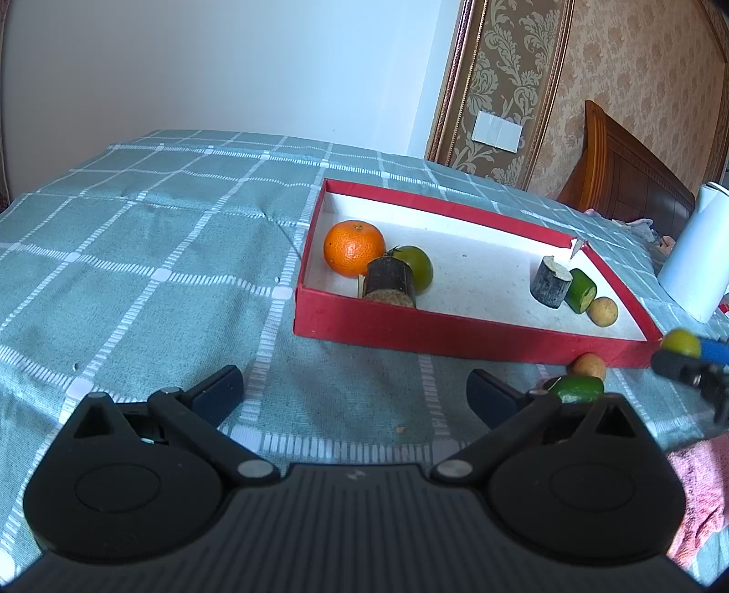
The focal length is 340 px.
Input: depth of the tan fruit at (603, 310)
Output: about 25.1 cm
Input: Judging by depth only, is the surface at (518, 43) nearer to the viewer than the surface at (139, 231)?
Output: no
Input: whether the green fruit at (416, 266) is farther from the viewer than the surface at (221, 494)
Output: yes
